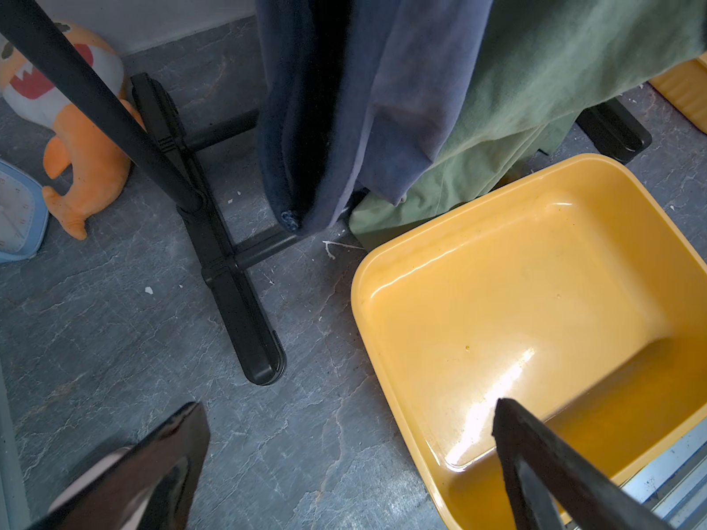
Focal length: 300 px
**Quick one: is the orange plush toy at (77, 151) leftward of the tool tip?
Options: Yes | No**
Yes

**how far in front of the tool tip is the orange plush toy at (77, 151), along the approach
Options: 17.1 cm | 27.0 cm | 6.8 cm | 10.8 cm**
27.0 cm

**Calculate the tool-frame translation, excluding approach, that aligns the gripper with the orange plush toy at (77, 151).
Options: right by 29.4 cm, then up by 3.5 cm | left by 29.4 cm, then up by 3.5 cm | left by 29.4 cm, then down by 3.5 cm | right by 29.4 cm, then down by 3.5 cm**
left by 29.4 cm, then up by 3.5 cm

